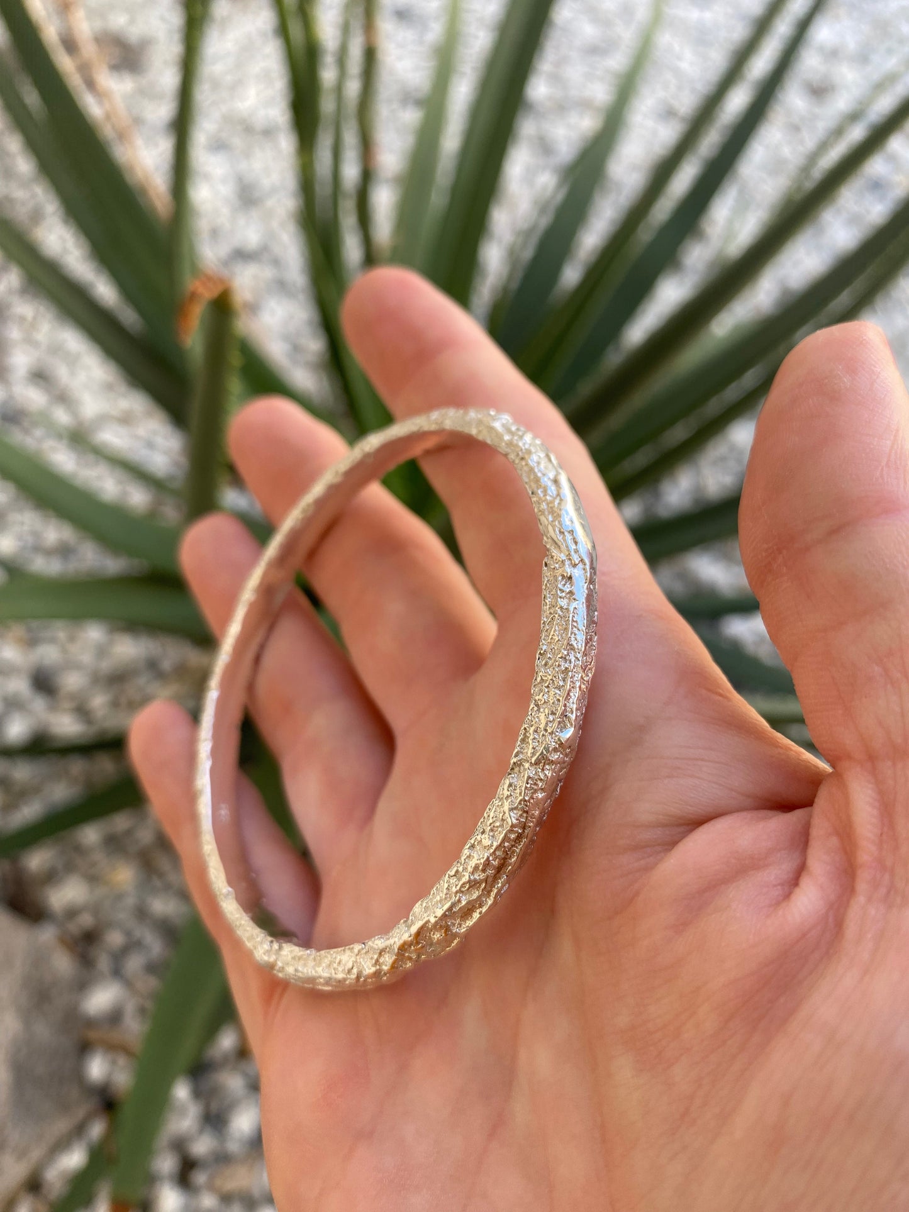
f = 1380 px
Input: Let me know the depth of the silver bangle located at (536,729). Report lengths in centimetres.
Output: About 14.5 cm.
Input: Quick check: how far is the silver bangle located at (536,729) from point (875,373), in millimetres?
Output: Best guess: 49 mm.
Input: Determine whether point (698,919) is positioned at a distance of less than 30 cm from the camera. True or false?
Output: true
